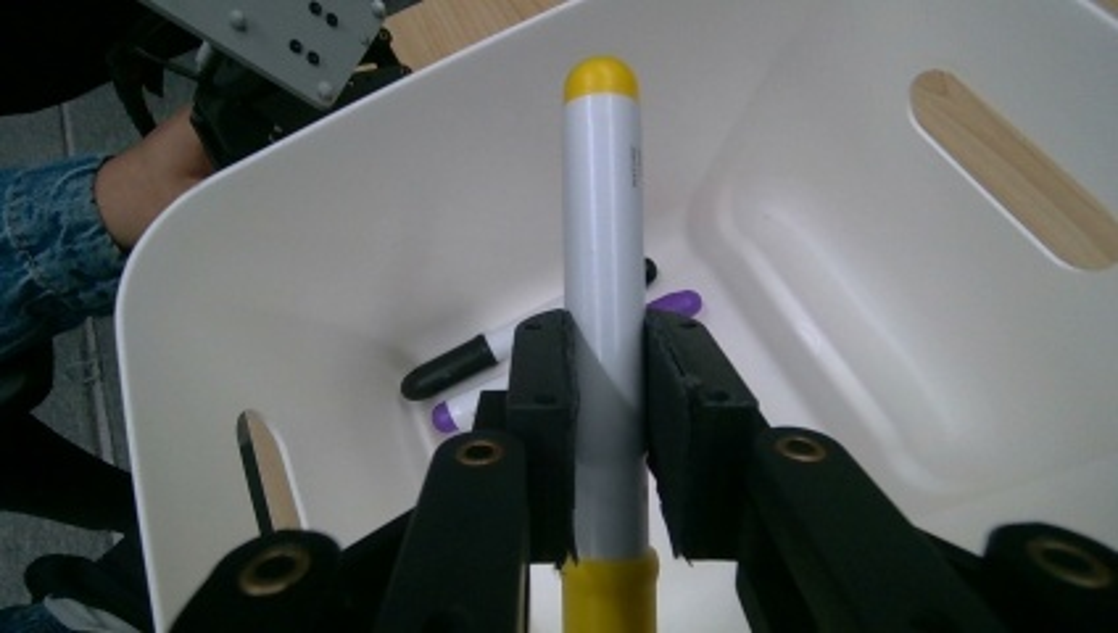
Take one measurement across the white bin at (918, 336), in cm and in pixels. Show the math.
True size: about 27.0 cm
Edges: (119, 336), (1051, 255)
Size in pixels = sqrt((1051 - 119)^2 + (336 - 255)^2) = 936 px
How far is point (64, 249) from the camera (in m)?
0.279
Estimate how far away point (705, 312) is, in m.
0.275
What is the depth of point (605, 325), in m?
0.095
